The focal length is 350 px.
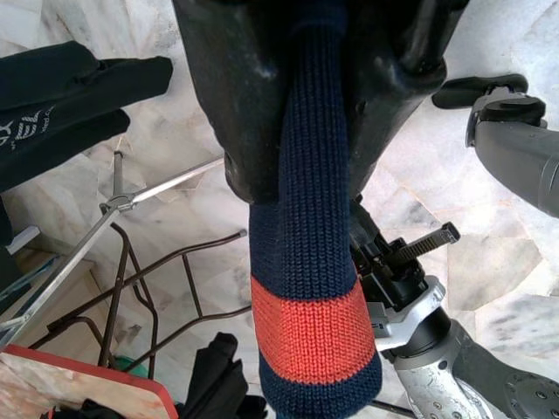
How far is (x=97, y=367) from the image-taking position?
0.680 meters

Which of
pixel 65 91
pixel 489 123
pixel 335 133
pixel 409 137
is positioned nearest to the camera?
pixel 335 133

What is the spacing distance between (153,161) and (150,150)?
4.0cm

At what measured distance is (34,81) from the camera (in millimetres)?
518

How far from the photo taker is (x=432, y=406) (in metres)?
0.254

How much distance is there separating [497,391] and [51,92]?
2.213 feet

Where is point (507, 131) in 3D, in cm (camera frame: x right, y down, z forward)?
(25.0, -9.3, 37.7)

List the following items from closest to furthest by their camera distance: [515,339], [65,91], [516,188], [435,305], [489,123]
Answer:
[435,305], [516,188], [489,123], [65,91], [515,339]

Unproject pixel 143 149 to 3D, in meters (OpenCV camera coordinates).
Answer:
(-0.432, -0.214, 1.112)

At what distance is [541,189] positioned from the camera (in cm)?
30.5

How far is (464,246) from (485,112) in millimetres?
645

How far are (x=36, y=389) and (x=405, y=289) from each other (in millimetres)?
879

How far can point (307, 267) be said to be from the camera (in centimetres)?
6.3

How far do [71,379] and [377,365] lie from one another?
0.822 metres

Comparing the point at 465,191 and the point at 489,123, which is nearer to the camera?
the point at 489,123

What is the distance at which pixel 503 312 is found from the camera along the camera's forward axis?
1.078m

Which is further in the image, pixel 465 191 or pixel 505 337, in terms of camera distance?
pixel 505 337

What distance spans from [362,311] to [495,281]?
3.787 ft

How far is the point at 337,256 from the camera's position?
0.063m

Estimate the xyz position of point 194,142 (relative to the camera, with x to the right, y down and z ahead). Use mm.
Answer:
(-255, -223, 1051)

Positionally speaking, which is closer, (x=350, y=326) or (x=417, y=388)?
(x=350, y=326)

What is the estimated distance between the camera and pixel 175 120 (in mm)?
1022

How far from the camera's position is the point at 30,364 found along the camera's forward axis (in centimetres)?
70.4
